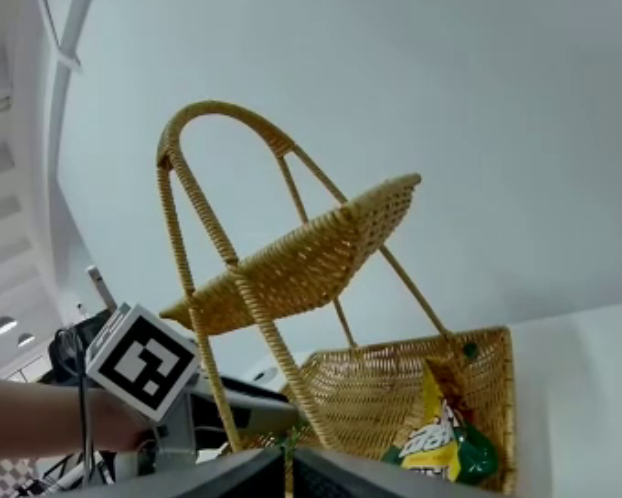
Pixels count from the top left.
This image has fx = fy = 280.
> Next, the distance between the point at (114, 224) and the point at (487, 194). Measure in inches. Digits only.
51.6
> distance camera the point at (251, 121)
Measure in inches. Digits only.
9.5
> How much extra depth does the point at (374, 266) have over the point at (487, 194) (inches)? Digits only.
5.1
